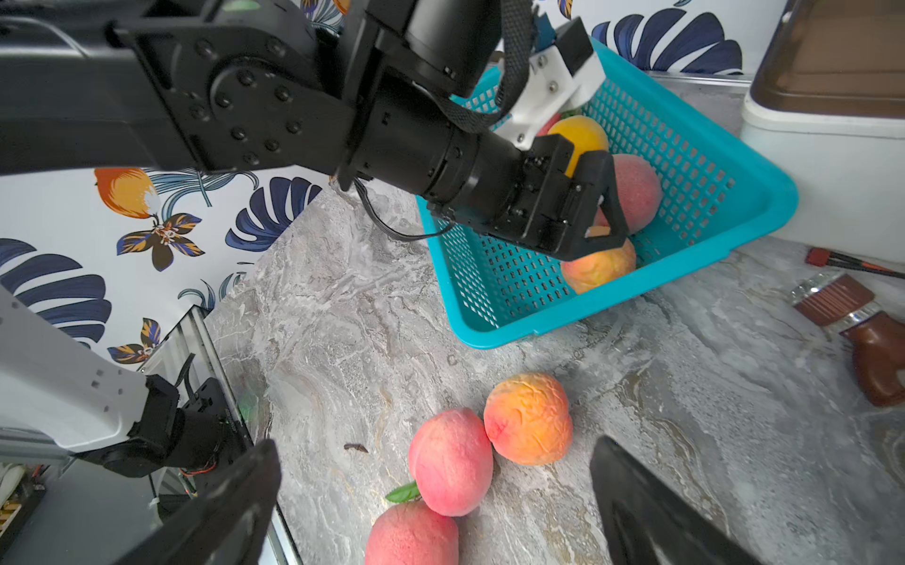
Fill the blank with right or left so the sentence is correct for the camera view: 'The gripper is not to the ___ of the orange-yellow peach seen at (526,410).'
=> right
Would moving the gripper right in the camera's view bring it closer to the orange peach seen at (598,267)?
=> yes
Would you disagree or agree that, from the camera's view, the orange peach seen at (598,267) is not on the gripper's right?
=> disagree
